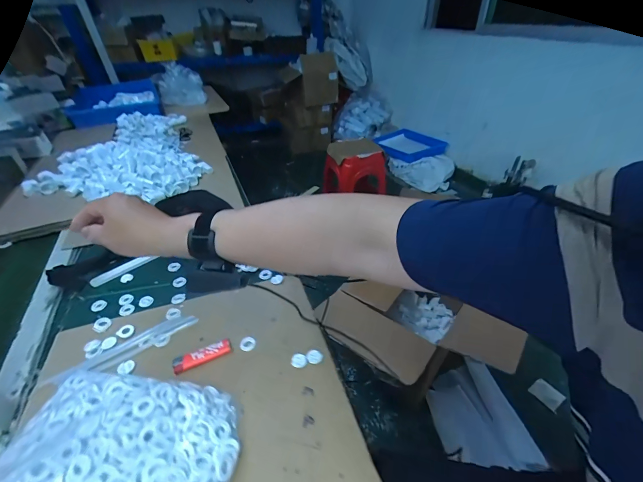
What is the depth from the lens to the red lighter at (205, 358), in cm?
44.4
